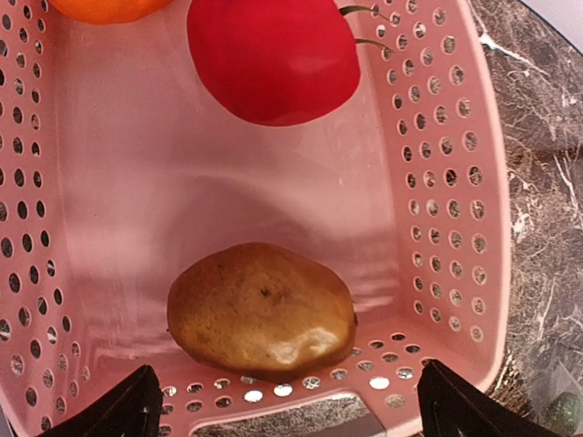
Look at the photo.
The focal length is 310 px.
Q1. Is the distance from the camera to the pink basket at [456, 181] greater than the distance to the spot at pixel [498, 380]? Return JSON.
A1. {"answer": false}

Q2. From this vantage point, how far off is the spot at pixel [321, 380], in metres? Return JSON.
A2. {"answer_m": 0.137}

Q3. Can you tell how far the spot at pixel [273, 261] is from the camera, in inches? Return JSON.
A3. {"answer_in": 5.1}

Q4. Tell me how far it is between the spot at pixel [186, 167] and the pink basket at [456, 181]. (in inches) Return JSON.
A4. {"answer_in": 5.3}

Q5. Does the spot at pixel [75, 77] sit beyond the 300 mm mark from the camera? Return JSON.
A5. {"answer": false}

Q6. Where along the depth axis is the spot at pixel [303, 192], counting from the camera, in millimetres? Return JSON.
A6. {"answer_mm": 173}

